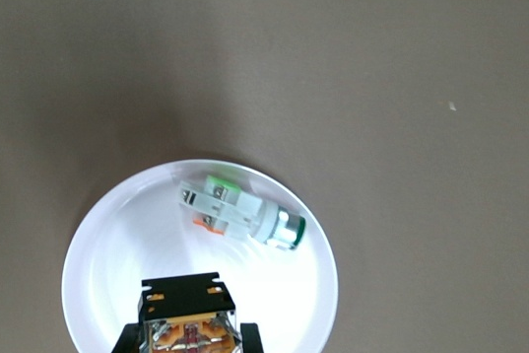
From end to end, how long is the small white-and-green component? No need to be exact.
8 centimetres
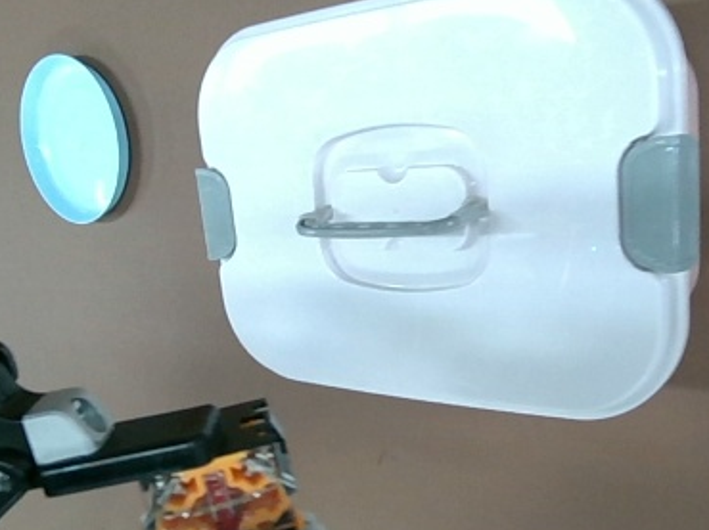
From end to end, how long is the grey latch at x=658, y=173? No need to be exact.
6 centimetres
